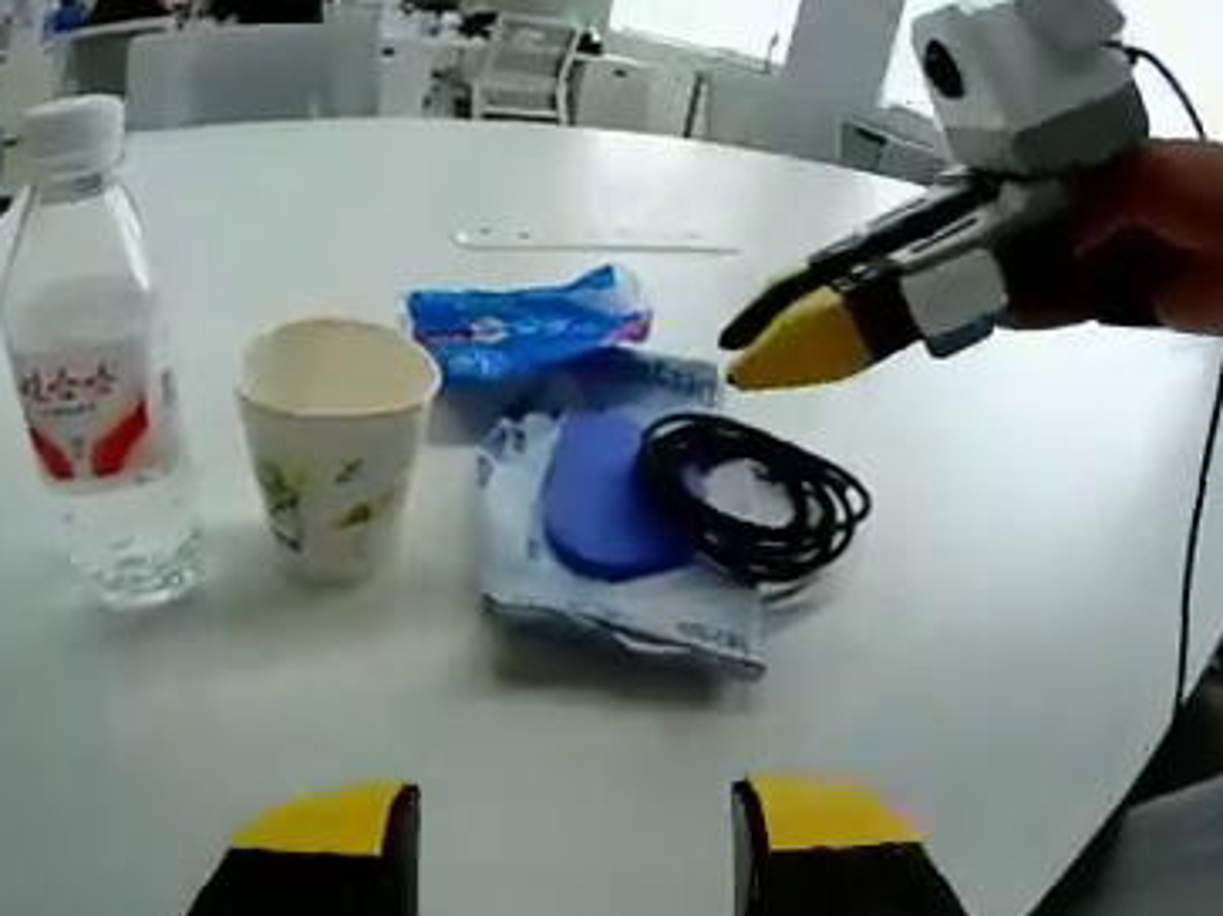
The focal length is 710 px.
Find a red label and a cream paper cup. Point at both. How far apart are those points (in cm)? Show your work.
Red label: at (92, 365), depth ~ 16.6 cm
Cream paper cup: at (331, 442), depth ~ 21.6 cm
Offset in the image plane ~ 6.3 cm
Depth offset = 21.6 - 16.6 = 5.0 cm
Total distance = sqrt(offset in the image plane**2 + depth offset**2) = sqrt(6.3**2 + 5.0**2) = 8.0 cm
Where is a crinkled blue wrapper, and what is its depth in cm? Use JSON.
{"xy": [530, 318], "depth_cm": 39.0}
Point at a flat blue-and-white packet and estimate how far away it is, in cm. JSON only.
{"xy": [628, 624], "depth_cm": 24.2}
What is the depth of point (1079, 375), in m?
0.657
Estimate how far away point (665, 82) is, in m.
3.584
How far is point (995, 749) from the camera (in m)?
0.242
